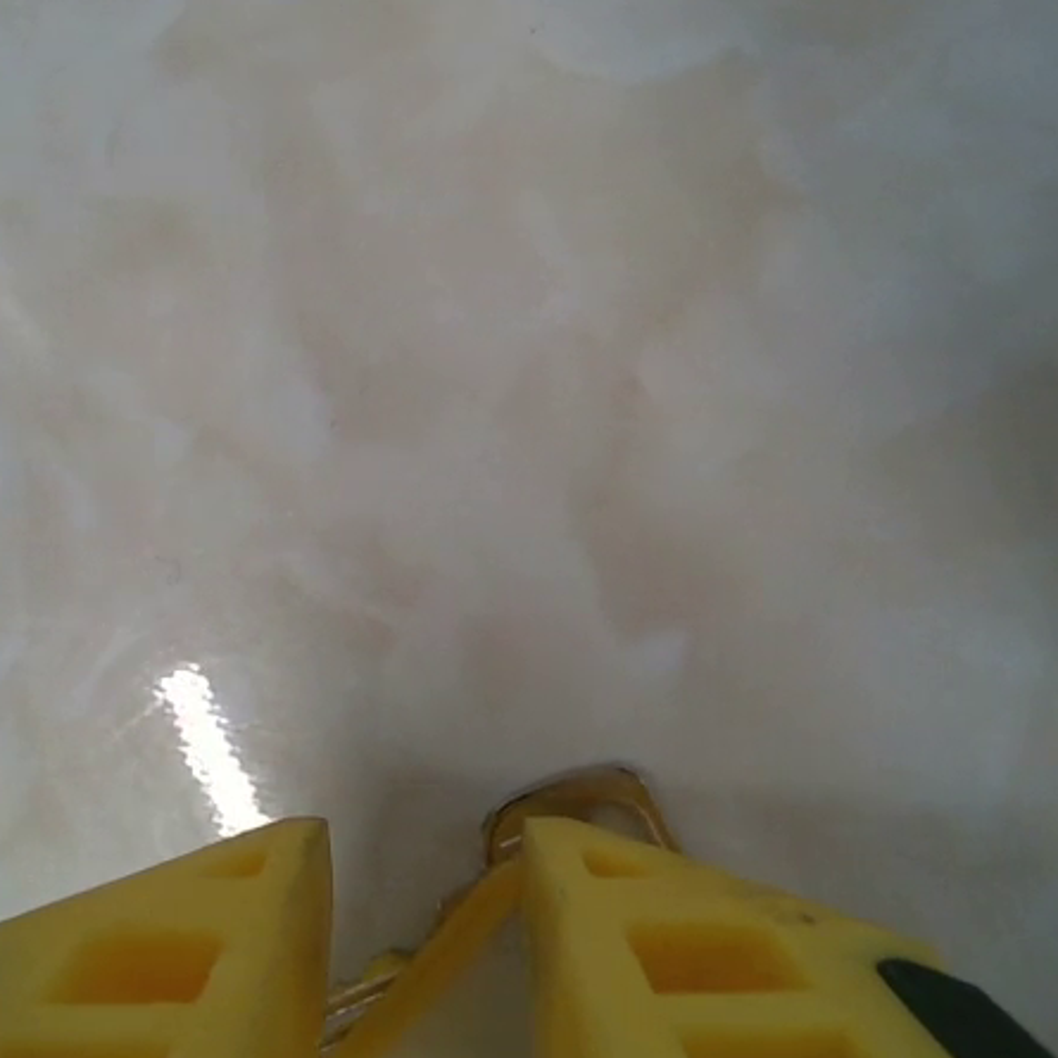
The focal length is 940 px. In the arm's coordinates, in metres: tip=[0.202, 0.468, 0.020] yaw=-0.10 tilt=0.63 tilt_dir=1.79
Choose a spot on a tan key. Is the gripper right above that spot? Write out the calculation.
Tan key: pixel (588, 790)
Spot straight below the gripper: (444, 845)
Error right in the image ≈ 0.016 m
Error up in the image ≈ 0.007 m
Image right, in the arm's axes = (cos(yaw), sin(yaw)) = (cos(-0.10), sin(-0.10)) = (0.995, -0.100)
Image up, in the arm's axes = (-sin(yaw), cos(yaw)) = (0.100, 0.995)
Move = error right × image right + error up × image up = 0.016 × (0.995, -0.100) + 0.007 × (0.100, 0.995) = (0.017, 0.005) m
Goal = tip + move = (0.202, 0.468) + (0.017, 0.005) = (0.219, 0.473) m
Distance to move = √(0.017² + 0.005²) = 0.018 m
Lined up (within 0.02 m)? 0.018 < 0.02, so yes
